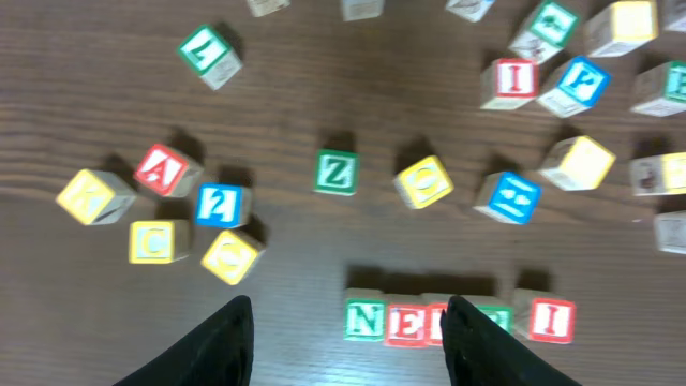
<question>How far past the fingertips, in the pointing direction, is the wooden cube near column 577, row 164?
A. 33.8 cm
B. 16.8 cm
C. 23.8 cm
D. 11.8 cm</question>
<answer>B</answer>
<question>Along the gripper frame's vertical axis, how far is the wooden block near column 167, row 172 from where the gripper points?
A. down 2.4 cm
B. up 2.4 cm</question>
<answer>A</answer>
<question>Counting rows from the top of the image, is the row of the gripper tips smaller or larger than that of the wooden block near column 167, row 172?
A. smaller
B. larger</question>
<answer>B</answer>
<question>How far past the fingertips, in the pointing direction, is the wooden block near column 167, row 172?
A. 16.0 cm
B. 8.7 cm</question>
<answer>A</answer>
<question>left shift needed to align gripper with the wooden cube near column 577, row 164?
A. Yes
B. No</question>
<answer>B</answer>
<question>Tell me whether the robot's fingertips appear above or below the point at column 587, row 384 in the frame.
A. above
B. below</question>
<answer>A</answer>
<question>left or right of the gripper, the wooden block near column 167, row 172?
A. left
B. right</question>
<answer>A</answer>
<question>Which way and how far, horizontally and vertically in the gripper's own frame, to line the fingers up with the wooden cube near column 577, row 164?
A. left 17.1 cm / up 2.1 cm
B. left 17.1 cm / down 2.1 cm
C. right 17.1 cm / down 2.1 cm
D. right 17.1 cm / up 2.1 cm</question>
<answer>C</answer>
